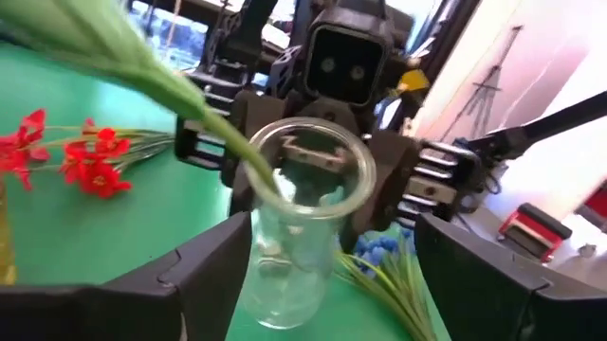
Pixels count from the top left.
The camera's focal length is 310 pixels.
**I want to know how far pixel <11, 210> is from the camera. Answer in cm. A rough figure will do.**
26 cm

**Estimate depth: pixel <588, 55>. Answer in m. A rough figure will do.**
2.99 m

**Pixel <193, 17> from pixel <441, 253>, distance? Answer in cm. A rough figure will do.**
101 cm

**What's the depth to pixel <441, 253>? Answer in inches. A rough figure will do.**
3 in

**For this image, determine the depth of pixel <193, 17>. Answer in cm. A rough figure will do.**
89 cm

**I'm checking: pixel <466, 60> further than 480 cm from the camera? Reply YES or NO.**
NO

